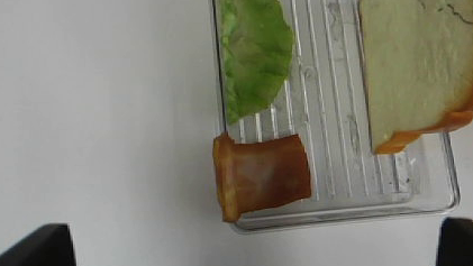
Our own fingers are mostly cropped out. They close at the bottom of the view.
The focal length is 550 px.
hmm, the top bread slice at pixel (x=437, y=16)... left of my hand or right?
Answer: Right.
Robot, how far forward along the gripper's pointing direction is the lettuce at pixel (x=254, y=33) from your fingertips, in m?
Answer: 0.265 m.
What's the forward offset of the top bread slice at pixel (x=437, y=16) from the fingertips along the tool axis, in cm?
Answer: 18.1 cm.
